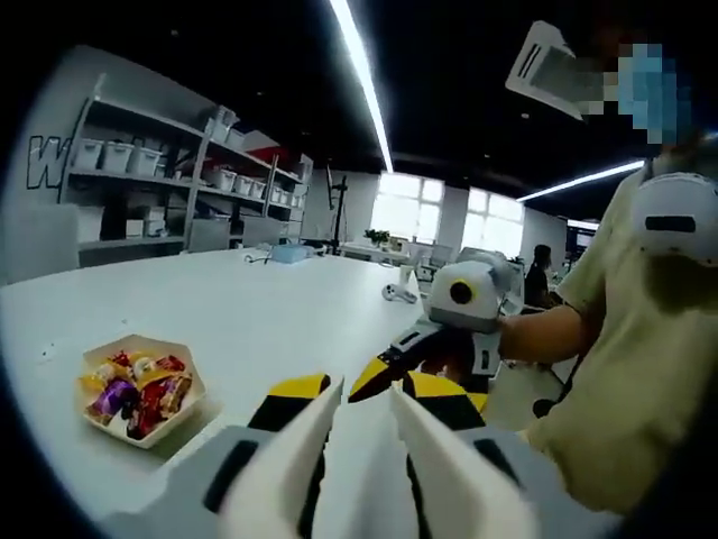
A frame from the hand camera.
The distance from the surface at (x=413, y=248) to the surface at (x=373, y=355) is 3.32 m.
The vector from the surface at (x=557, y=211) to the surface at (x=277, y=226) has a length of 6.51 m.
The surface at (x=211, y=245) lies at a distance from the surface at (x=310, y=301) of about 2.01 m.
